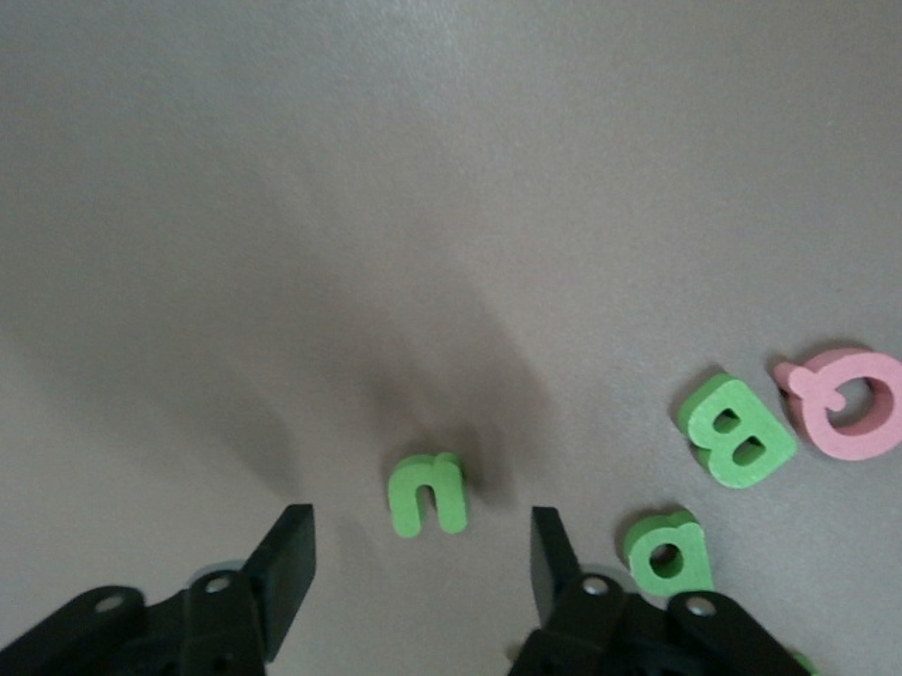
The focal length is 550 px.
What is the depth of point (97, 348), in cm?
17.2
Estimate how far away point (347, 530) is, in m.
0.179
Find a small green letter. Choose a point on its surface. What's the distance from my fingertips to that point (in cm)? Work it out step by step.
Where the fingertips would meet: pixel (421, 550), depth ≈ 16.4 cm
Small green letter: pixel (440, 472), depth ≈ 16.7 cm
Ahead = object depth - fingertip depth = 16.7 - 16.4 = 0.3 cm
Right of the fingertips ≈ 0.6 cm
Down from the fingertips ≈ -2.3 cm
Total distance = √(ahead² + right² + down²) = √(0.3² + 0.6² + (-2.3)²) = 2.4 cm
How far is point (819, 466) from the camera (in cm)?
16.8
